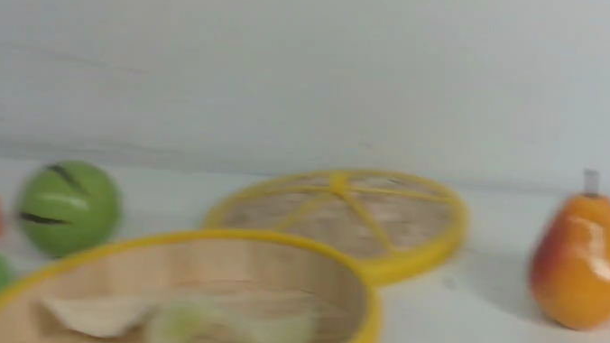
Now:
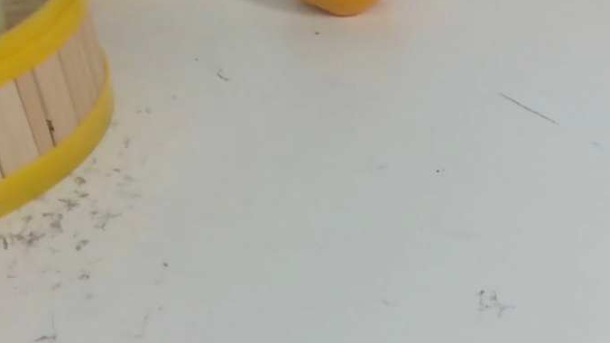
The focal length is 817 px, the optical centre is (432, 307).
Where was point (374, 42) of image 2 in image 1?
out of view
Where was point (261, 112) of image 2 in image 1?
out of view
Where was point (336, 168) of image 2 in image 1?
out of view
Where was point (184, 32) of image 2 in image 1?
[440, 336]
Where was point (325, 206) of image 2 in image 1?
out of view
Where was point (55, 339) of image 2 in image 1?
out of view
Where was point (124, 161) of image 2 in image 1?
out of view
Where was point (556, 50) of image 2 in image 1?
out of view
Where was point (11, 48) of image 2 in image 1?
out of view
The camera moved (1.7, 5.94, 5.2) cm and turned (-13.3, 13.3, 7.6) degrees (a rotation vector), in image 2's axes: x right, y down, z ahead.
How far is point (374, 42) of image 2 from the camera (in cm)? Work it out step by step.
In image 1: out of view, so can't triangulate
Estimated depth ≈ 47.3 cm
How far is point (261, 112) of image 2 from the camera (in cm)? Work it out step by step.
In image 1: out of view, so can't triangulate
Estimated depth ≈ 41.4 cm
